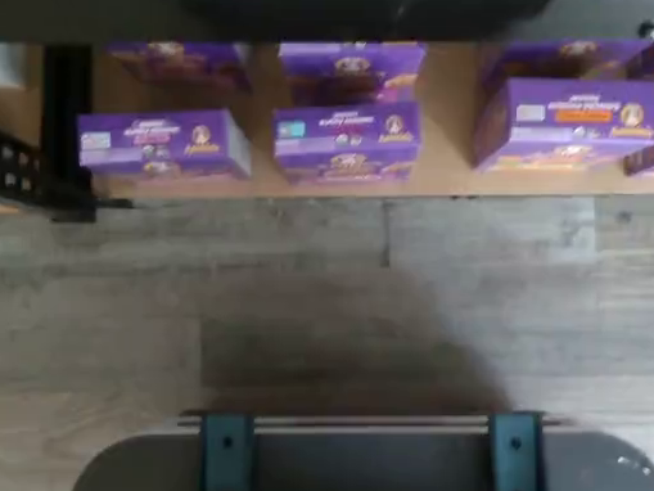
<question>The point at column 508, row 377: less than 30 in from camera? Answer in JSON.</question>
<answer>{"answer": false}</answer>
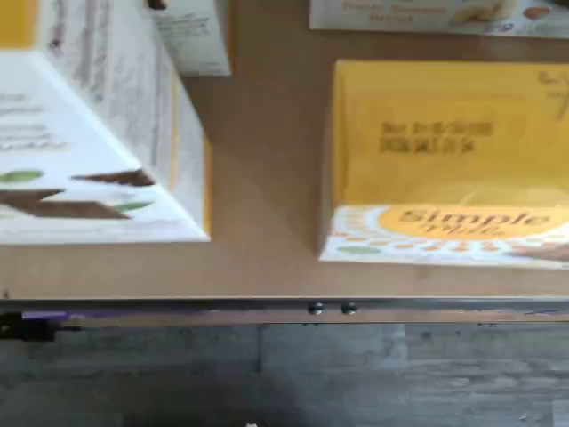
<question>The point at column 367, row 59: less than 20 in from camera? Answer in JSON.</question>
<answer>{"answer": true}</answer>
